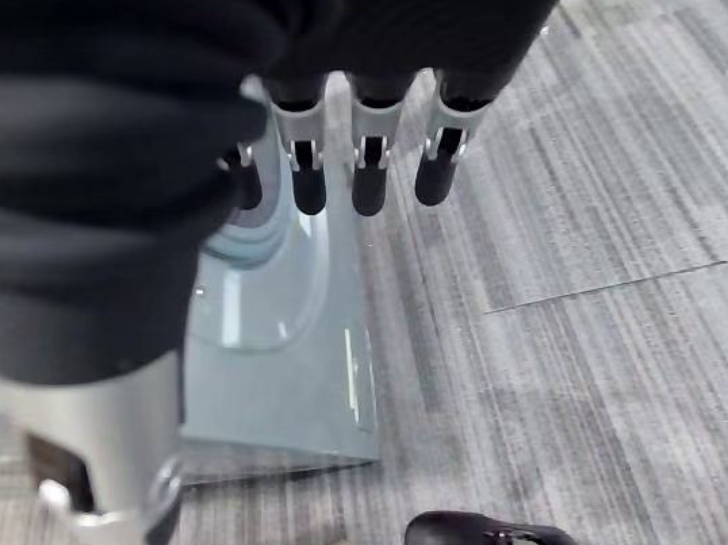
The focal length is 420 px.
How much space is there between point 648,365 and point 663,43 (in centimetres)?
58.3

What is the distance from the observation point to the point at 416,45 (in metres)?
0.074

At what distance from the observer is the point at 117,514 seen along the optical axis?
8.5cm

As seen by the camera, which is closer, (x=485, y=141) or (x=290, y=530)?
(x=290, y=530)

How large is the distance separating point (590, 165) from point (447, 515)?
561mm

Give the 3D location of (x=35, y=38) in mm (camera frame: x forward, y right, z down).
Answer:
(45, -34, -24)

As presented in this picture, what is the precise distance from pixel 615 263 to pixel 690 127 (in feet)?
0.878

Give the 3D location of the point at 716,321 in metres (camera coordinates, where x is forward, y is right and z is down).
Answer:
(0.543, 0.453, 0.063)

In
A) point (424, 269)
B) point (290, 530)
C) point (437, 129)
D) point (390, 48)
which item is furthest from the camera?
point (424, 269)

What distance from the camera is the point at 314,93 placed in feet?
0.474

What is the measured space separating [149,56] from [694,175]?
78.6cm

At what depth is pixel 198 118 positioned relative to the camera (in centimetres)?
5.7

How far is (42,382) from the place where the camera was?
0.211ft

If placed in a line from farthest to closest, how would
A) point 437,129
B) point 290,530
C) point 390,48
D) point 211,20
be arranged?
1. point 290,530
2. point 437,129
3. point 390,48
4. point 211,20

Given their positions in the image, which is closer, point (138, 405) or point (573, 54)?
point (138, 405)

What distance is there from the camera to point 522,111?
765mm

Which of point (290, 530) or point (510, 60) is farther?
point (290, 530)

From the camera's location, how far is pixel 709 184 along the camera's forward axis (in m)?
0.622

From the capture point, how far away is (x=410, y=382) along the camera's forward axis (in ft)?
1.985

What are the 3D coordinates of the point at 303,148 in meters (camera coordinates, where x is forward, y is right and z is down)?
(0.170, -0.024, -0.049)

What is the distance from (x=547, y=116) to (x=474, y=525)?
0.650m

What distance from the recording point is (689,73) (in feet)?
2.358
